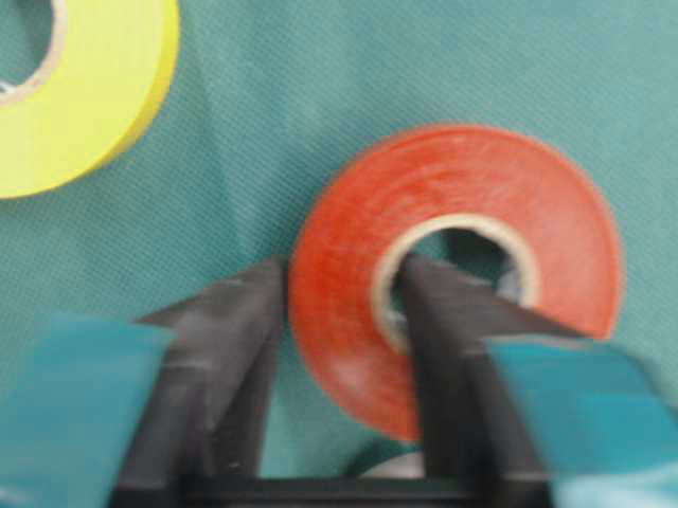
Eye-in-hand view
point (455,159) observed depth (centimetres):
14.5
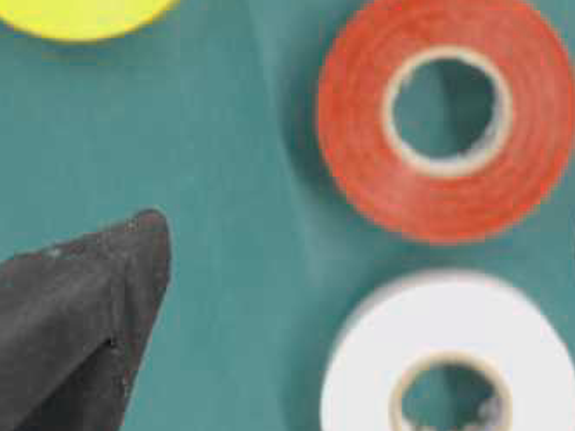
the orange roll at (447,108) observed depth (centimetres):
32.7
